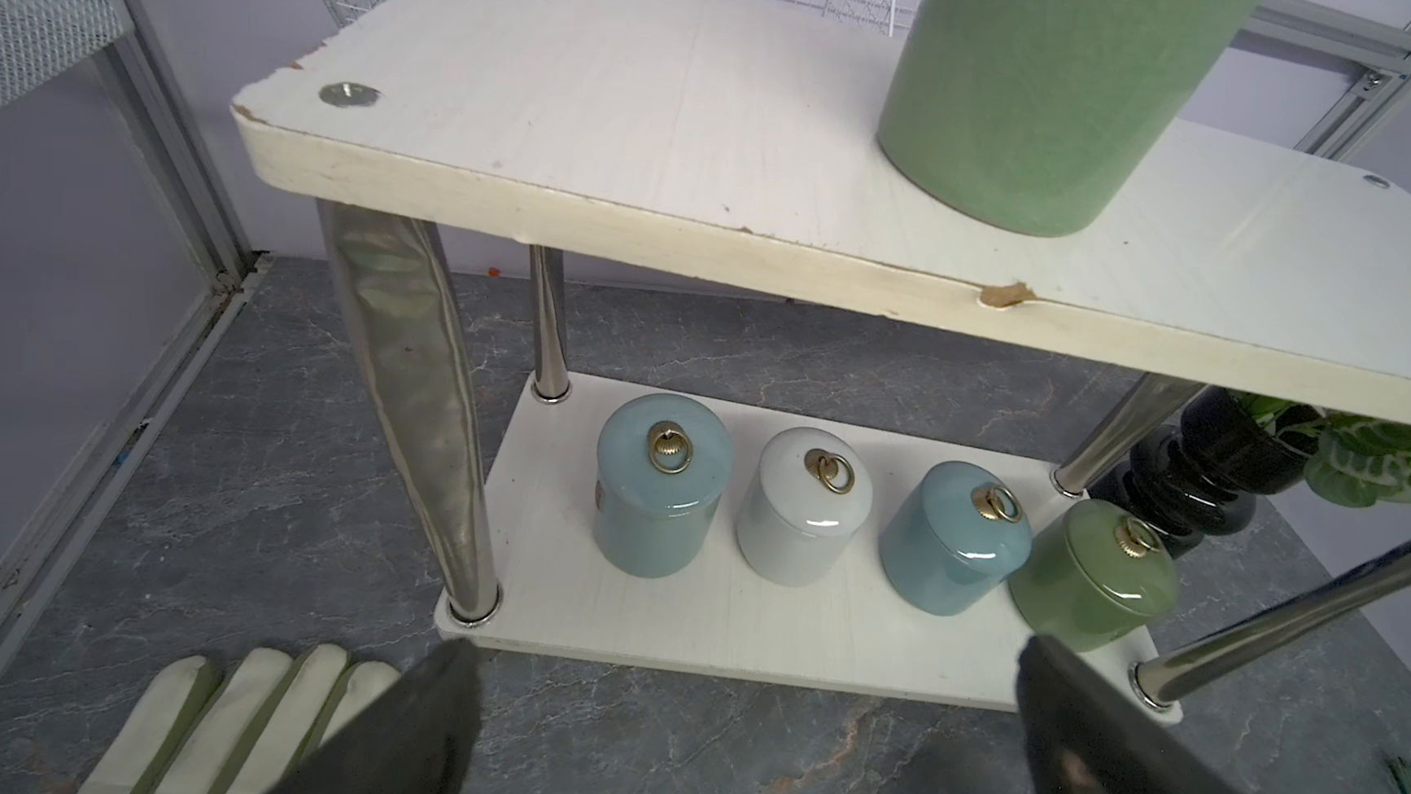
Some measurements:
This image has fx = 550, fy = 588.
the white canister at pixel (803, 512) physical width (centimeters) = 7
the white canister at pixel (803, 512) z-depth (centimeters) = 33
max dimension of the blue-grey canister at pixel (960, 536) (centimeters) = 10
the white canister at pixel (803, 512) long side (centimeters) = 10
the green canister at pixel (1096, 583) depth (centimeters) = 35
true length of the green canister at pixel (1096, 583) (centimeters) = 10
